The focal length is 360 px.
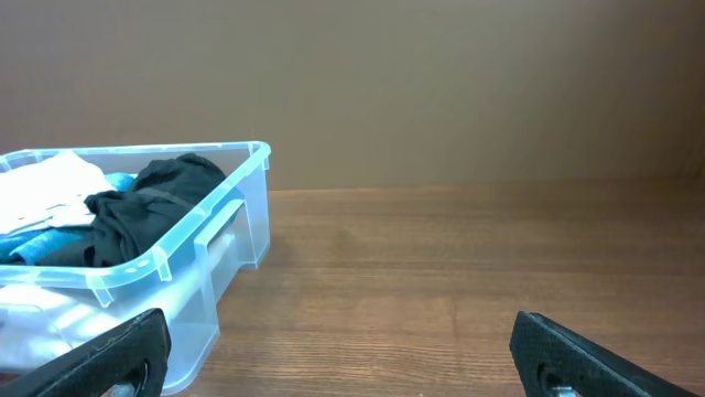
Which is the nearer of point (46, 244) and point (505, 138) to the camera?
point (46, 244)

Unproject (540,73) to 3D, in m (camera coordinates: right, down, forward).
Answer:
(0.286, -0.185, 0.532)

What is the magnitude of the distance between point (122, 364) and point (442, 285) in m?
0.352

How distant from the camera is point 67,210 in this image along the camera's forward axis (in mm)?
365

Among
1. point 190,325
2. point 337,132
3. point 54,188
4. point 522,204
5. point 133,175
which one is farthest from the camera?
point 337,132

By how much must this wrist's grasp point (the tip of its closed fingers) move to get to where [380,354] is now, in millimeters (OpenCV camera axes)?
(28, 102, 216)

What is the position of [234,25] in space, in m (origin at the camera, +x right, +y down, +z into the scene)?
(-0.170, -0.252, 0.524)

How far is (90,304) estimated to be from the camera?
0.250 metres

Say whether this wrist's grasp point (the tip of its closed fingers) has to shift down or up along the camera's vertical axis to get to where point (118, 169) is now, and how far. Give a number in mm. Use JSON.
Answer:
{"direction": "up", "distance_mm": 73}

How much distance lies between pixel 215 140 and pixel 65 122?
0.264 m

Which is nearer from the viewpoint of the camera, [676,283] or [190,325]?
[190,325]

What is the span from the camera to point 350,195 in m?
0.604

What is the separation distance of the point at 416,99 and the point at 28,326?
52.3 centimetres

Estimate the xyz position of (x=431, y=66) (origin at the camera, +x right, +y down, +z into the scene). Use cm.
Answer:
(12.3, -19.6, 53.7)

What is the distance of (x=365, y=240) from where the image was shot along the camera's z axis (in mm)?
475

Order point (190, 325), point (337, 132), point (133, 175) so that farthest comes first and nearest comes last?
1. point (337, 132)
2. point (133, 175)
3. point (190, 325)

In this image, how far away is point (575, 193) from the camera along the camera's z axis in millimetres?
551

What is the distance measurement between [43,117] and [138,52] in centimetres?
22.8

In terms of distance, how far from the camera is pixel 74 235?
35.7 centimetres

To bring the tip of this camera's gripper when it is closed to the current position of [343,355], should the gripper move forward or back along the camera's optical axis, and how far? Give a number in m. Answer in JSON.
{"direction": "forward", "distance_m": 0.218}

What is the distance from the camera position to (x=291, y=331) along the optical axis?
0.342 meters

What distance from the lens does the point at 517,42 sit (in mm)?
514

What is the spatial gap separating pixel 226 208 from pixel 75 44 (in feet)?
1.492

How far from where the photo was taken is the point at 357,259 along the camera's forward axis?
44.0cm

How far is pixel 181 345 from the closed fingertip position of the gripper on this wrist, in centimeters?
24.6

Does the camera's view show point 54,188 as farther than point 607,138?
No

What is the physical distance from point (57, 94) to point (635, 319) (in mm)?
844
